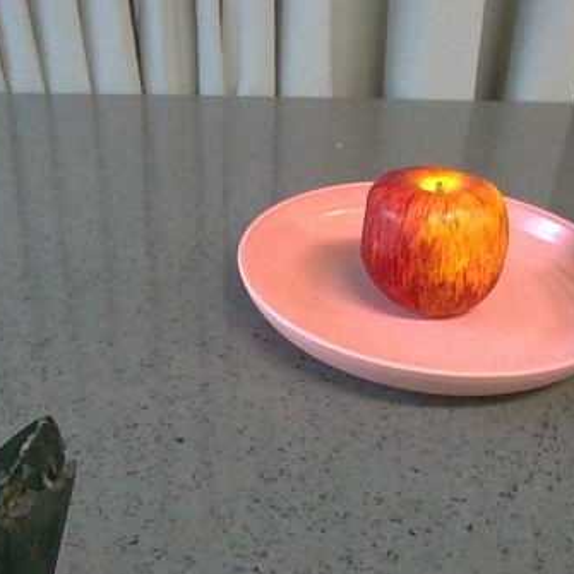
1. Point to a plate.
(554, 322)
